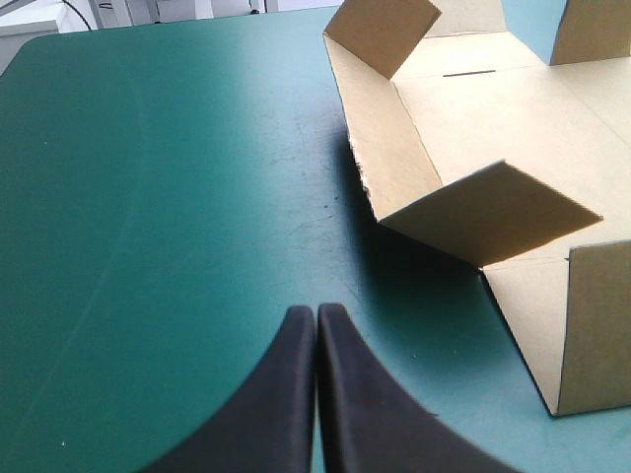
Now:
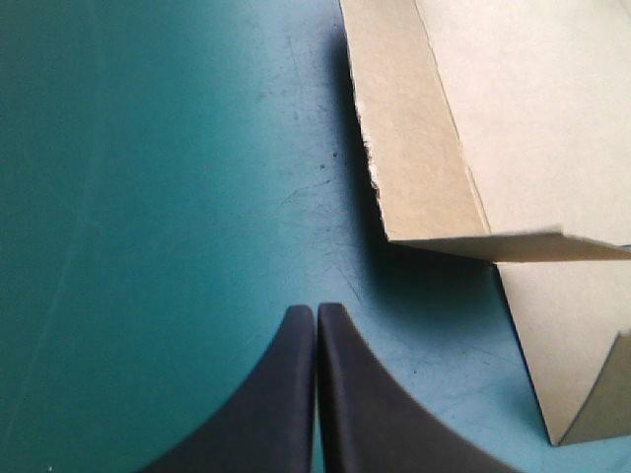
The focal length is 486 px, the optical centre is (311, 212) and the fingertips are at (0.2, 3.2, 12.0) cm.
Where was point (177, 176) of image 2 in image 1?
[202, 216]
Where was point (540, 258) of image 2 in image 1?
[515, 247]
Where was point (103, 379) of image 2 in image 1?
[120, 371]
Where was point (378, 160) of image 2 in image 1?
[368, 174]
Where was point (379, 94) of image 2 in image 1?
[368, 135]
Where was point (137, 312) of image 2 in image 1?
[157, 317]
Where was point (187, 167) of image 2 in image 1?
[211, 209]
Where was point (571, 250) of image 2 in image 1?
[536, 213]
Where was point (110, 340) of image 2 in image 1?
[131, 339]
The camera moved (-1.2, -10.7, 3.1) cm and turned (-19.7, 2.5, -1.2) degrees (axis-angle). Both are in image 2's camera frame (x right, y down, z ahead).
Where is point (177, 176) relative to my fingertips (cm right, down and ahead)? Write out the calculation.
Same point in image 1: (202, 216)
Lens distortion: small
With the camera's turn undone = (202, 216) rotated by (19.7, -2.5, 1.2) degrees = (174, 39)
Parallax in y = 39 − 176 = -137 px
Pixels from centre = 39 − 212 = -173 px
Depth = (focal length × move down − pixels from centre × move ahead) / parallax = (486 × (-10.7) − (-173) × 3.1) / (-137) = (-5200.2 − (-536.3)) / (-137) = -4663.9 / (-137) = 34.0 cm
Right of the camera = (x − centre x) × depth / focal length = (177 − 311) × 34.0 / 486 = -9.4 cm
Down from the camera = (y − centre y) × depth / focal length = (176 − 212) × 34.0 / 486 = -2.5 cm
From the fingertips = (right, down, depth) − fingertips = (-9.4, -2.5, 34.0) − (0.2, 3.2, 12.0) = (-9.6, -5.7, 22.0) cm
Between the fingers? no
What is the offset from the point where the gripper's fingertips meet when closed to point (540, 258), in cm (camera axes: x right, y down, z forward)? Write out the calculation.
Same point in image 1: (515, 247)
Lens distortion: small
With the camera's turn undone = (515, 247) rotated by (19.7, -2.5, 1.2) degrees = (498, 82)
Parallax in y = 82 − 258 = -176 px
Pixels from centre = 82 − 212 = -130 px
Depth = (focal length × move down − pixels from centre × move ahead) / parallax = (486 × (-10.7) − (-130) × 3.1) / (-176) = (-5200.2 − (-403)) / (-176) = -4797.2 / (-176) = 27.3 cm
Right of the camera ≈ 12.7 cm
Down from the camera ≈ 2.6 cm
From the fingertips = (right, down, depth) − fingertips = (12.7, 2.6, 27.3) − (0.2, 3.2, 12.0) = (12.5, -0.6, 15.3) cm
Between the fingers? no
